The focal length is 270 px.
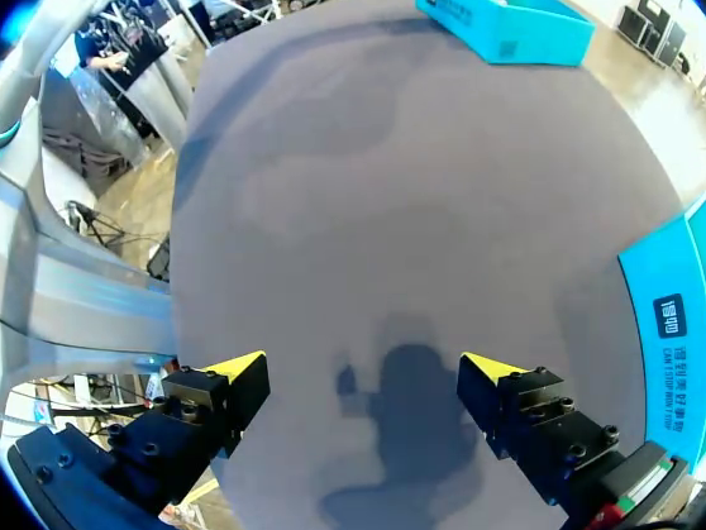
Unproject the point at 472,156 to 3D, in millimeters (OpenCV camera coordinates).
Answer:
(159, -146, 309)

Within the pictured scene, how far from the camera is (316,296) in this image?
0.301 m

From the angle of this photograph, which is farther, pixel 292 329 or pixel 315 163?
pixel 315 163

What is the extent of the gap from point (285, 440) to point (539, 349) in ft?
1.033

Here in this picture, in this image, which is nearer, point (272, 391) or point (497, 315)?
point (497, 315)

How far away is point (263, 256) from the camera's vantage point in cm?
32.9

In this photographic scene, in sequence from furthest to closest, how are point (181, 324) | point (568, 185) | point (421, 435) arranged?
1. point (181, 324)
2. point (568, 185)
3. point (421, 435)

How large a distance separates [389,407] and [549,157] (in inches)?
15.71

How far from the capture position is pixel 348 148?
34.8cm

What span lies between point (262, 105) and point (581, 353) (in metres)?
0.637

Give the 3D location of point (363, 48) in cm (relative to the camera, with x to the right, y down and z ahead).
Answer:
(1.7, -44.9, 41.8)

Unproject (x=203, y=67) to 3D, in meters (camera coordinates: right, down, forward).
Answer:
(-0.477, -0.607, 0.557)

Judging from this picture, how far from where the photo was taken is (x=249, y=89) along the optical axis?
0.446 metres

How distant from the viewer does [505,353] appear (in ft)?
0.800

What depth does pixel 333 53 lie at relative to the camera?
42.9cm

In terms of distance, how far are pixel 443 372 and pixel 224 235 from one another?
13.16 inches

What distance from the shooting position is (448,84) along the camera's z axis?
0.352 metres

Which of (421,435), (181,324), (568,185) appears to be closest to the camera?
(421,435)

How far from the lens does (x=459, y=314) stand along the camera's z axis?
26.6 cm

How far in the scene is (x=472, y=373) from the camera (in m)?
0.102

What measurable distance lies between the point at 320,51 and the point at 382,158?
36.2 cm

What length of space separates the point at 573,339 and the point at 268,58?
790mm
